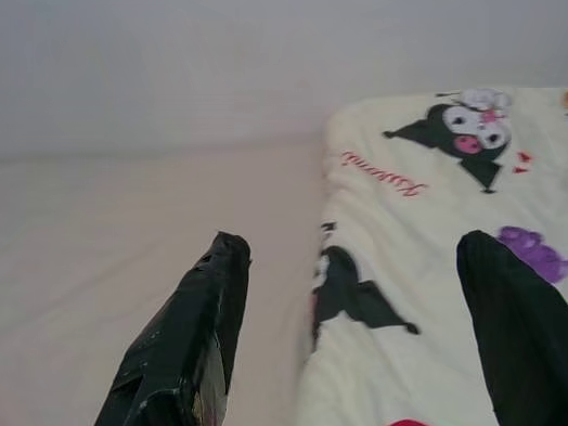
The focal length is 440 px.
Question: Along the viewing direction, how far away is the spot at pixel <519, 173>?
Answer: 69.3 cm

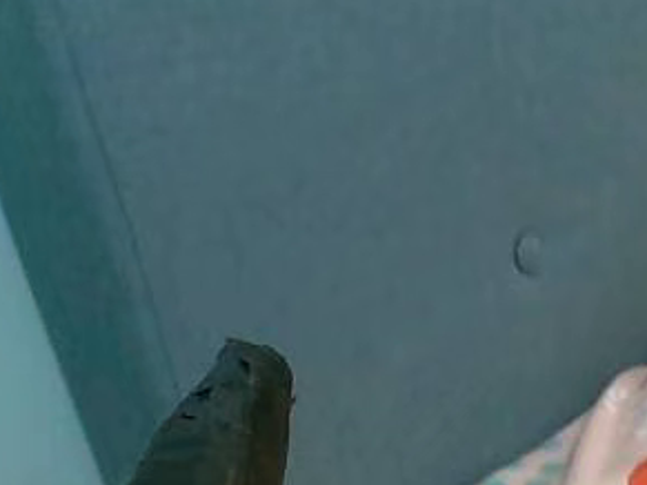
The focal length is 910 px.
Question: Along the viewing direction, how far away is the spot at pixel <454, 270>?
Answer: 46.7 cm

